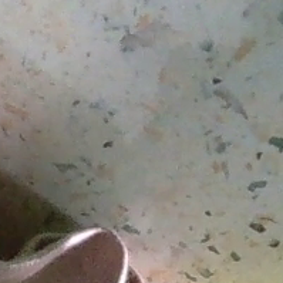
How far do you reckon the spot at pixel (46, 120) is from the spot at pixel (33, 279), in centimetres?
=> Best guess: 2.4 centimetres.
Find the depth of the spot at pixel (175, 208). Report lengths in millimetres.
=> Around 83 millimetres.
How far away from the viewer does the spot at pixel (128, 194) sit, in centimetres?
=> Roughly 8.4 centimetres.
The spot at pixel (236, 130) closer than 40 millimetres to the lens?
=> Nope
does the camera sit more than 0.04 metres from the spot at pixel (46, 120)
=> Yep
